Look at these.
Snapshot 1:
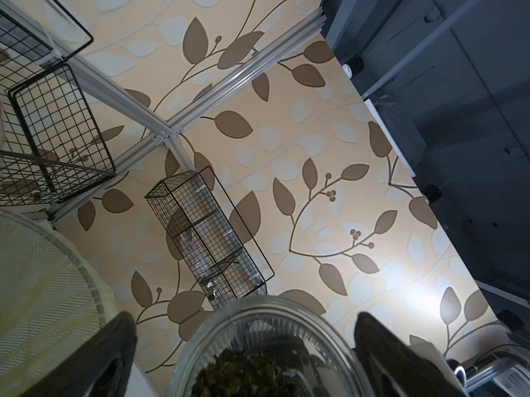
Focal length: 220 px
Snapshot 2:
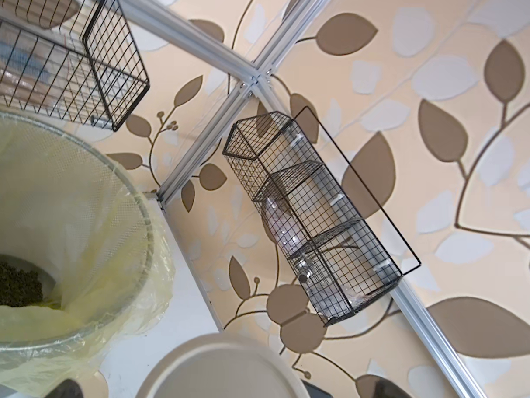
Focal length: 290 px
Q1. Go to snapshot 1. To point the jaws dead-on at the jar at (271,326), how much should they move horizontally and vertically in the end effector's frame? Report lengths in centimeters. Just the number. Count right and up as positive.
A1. (1.2, -0.4)

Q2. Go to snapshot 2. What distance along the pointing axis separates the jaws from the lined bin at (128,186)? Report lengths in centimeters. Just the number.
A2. 31.8

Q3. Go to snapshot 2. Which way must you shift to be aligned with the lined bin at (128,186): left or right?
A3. left

